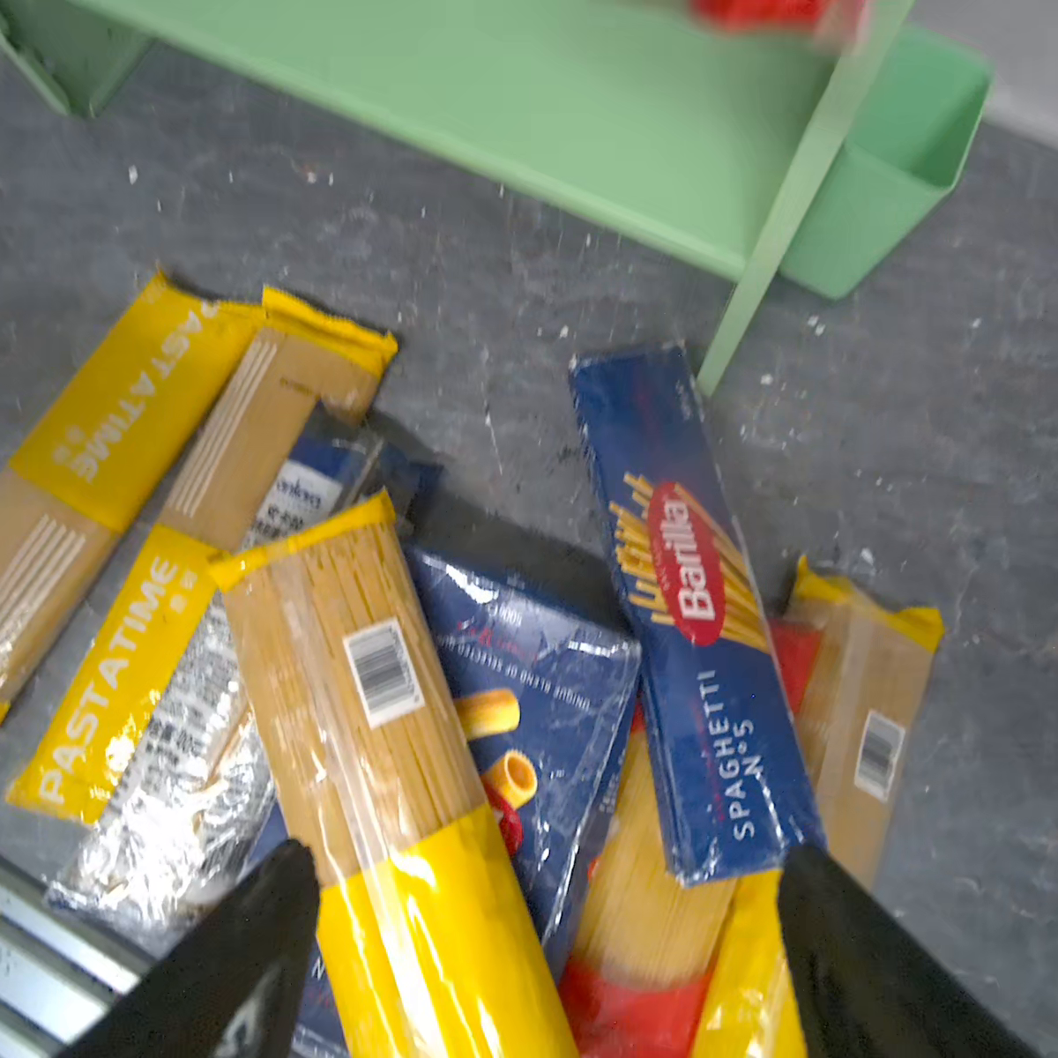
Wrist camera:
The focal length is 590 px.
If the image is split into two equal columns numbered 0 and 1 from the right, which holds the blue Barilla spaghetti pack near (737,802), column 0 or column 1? column 0
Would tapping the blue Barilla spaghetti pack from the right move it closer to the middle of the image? yes
